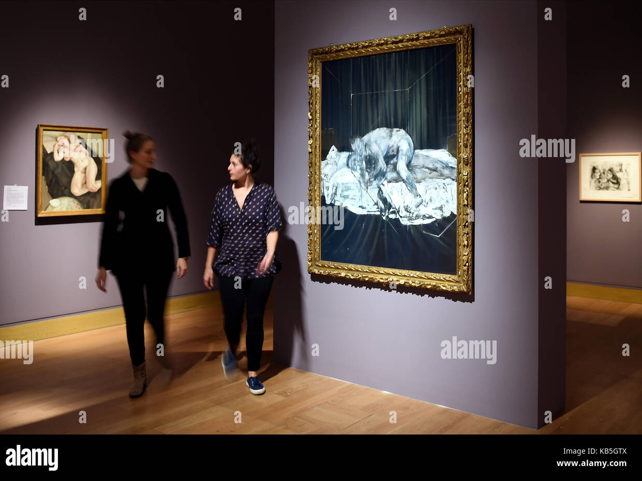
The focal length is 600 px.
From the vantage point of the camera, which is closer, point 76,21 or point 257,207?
point 257,207

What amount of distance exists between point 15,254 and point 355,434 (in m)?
4.30

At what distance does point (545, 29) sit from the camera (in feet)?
12.7

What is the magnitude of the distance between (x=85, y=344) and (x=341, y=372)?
288cm

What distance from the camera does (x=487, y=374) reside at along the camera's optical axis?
4.12 meters

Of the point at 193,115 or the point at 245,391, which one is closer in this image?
the point at 245,391

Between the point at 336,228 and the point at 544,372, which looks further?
the point at 336,228

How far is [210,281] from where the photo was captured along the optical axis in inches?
186

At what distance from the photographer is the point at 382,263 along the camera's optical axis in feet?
15.3

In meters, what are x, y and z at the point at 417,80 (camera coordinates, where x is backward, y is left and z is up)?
(-4.38, -0.70, 1.16)

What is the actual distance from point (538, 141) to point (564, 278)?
1.02m

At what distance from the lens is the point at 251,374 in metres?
4.75

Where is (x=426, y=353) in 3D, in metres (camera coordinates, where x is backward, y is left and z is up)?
(-4.43, -0.77, -0.83)

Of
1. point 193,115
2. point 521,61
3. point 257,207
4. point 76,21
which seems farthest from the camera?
point 193,115

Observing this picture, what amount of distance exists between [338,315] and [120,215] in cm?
249

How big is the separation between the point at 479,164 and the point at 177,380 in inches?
117

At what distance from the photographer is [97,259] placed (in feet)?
22.8

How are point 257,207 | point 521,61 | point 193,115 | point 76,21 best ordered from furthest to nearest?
point 193,115 > point 76,21 > point 257,207 > point 521,61

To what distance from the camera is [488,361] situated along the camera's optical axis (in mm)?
4111

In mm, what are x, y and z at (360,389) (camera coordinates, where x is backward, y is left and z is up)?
(-4757, -314, -1178)

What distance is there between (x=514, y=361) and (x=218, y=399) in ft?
7.06

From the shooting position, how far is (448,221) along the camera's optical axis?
4.24 metres

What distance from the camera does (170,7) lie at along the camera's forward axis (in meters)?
7.75
